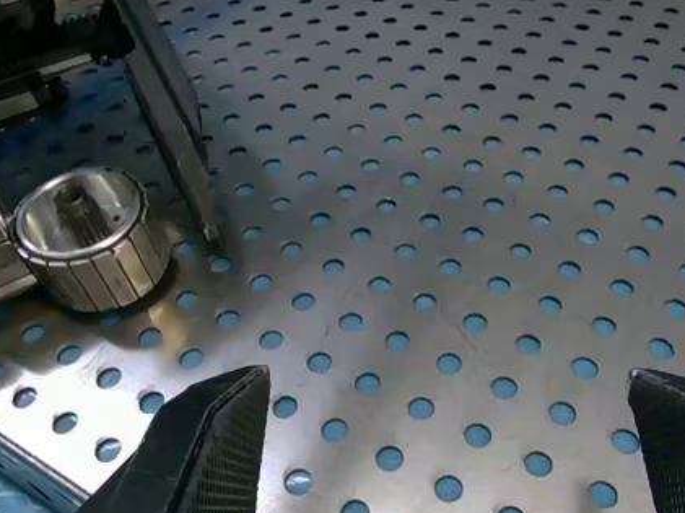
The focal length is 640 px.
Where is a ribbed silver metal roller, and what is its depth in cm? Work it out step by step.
Position in the image: (88, 245)
Edges: (62, 174), (117, 306)
Size in pixels = √((117 - 62)² + (306 - 174)²) = 143 px
Actual size ≈ 4.0 cm
Distance from the camera = focal length × actual size / size in pixels = 640 × 4.0 / 143 = 17.9 cm
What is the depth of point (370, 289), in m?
0.186
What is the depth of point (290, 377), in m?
0.165
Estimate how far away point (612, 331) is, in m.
0.173
